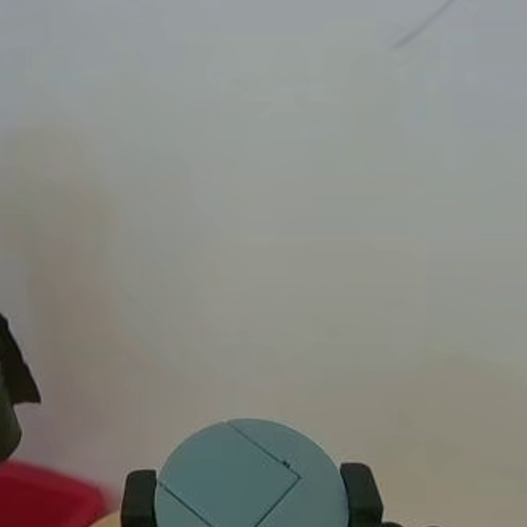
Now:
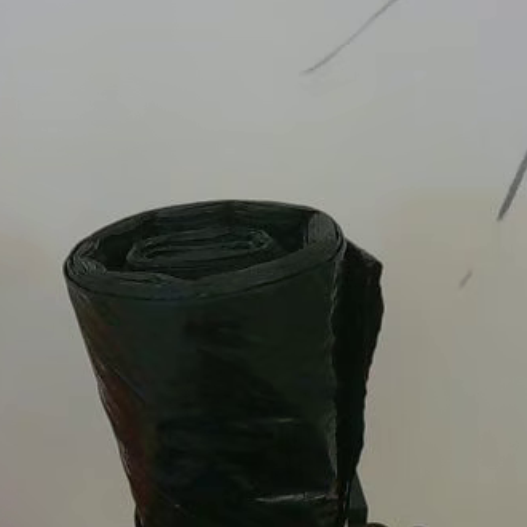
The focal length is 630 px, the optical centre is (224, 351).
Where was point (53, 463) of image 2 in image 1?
[159, 400]
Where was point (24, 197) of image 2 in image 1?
[145, 163]
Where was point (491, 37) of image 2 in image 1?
out of view
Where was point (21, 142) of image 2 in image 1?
[144, 116]
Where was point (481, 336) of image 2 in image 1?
out of view
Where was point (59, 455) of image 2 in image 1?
[165, 392]
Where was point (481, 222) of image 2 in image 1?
out of view
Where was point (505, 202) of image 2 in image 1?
out of view
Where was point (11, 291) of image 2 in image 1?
[129, 246]
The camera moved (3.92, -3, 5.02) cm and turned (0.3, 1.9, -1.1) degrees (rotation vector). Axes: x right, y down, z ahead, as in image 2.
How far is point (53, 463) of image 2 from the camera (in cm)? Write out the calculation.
In image 1: (159, 400)
Lens distortion: small
With the camera's turn undone = (159, 400) rotated by (-0.3, -1.9, 1.1) degrees = (137, 402)
Shift in x = 137 - 53 = 84 px
Pixels from centre = 137 - 224 = -87 px
Depth = (focal length * move right - pixels from centre * move ahead) / shift = (630 * 3.92 - (-87) * 5.02) / 84 = (2469.6 - (-436.74)) / 84 = 2906.34 / 84 = 34.6 cm
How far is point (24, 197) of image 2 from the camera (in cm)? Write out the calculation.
In image 1: (145, 163)
Lens distortion: small
With the camera's turn undone = (145, 163) rotated by (-0.3, -1.9, 1.1) degrees = (127, 164)
Shift in x = 127 - 24 = 103 px
Pixels from centre = 127 - 224 = -97 px
Depth = (focal length * move right - pixels from centre * move ahead) / shift = (630 * 3.92 - (-97) * 5.02) / 103 = (2469.6 - (-486.94)) / 103 = 2956.54 / 103 = 28.7 cm
